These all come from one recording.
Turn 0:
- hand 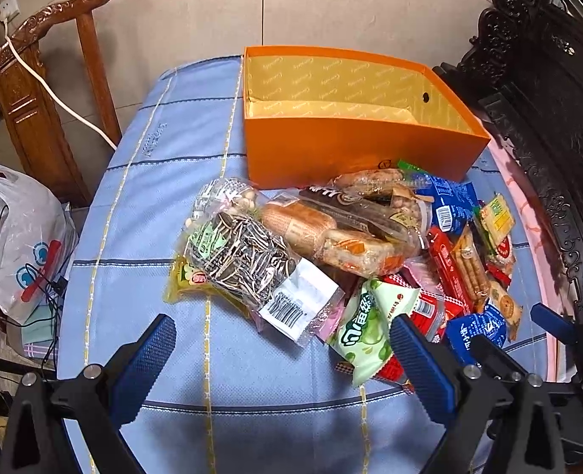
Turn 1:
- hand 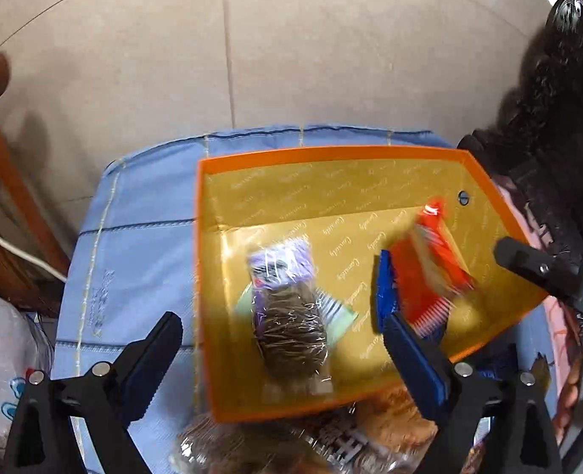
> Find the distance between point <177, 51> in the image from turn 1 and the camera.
258mm
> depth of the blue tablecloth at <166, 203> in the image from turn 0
303mm
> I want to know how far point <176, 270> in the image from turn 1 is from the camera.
278mm
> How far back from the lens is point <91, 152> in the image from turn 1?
349mm
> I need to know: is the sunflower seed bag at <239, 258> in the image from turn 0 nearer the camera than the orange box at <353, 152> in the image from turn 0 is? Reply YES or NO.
YES
